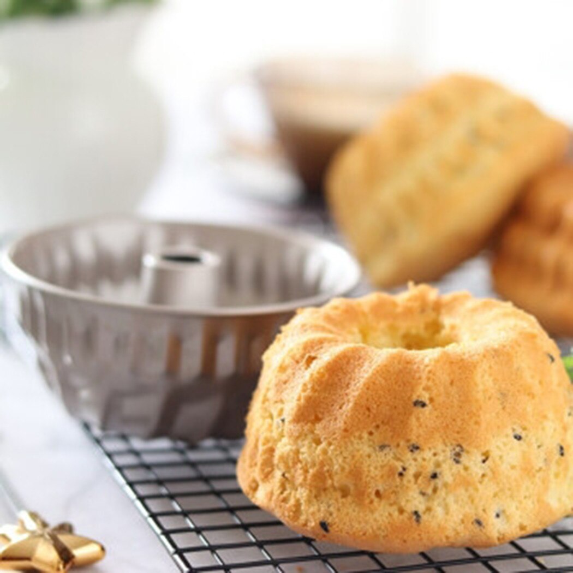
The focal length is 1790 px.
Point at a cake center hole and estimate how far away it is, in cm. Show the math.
Position in the image: (409, 335)
Opposite edges: (362, 335), (454, 334)
Apparent span = sqrt((454 - 362)^2 + (335 - 334)^2) = 92 px
Real span: about 2.8 cm
Distance = focal length * real span / apparent span = 1790 * 2.8 / 92 = 54.5 cm
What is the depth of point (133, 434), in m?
0.579
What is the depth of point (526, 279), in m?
0.710
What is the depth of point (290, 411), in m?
0.517
